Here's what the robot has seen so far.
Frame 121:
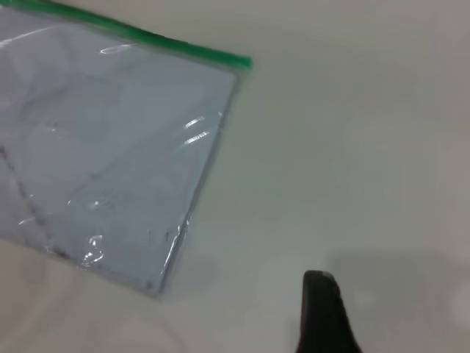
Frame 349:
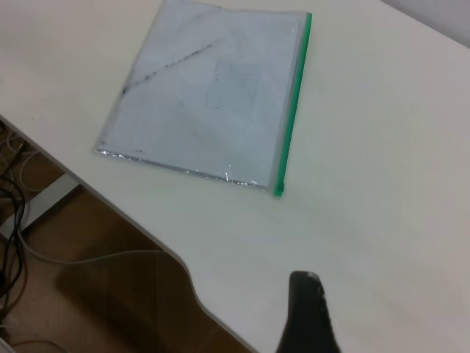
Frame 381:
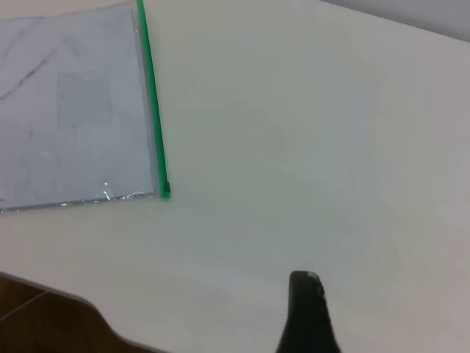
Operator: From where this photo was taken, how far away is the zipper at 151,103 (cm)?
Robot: Estimated at 59.0 cm.
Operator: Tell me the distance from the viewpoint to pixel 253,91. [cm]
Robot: Depth: 62.1 cm.
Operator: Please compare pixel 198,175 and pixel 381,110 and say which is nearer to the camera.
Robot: Pretty sure it's pixel 198,175.
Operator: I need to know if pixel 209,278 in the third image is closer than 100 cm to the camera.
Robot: Yes.
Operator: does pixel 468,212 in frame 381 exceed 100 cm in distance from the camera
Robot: No.
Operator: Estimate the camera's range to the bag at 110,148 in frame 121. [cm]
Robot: I'd estimate 43.2 cm.
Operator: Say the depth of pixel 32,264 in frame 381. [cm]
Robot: It's about 46.5 cm away.
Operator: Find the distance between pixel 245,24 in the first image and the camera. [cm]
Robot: Roughly 43.8 cm.
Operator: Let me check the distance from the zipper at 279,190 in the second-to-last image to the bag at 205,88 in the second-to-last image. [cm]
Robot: It comes to 18.5 cm.
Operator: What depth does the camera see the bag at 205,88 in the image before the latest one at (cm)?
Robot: The camera is 61.8 cm from the bag at 205,88 in the image before the latest one.
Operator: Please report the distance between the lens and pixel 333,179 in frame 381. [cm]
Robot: Close to 55.8 cm.
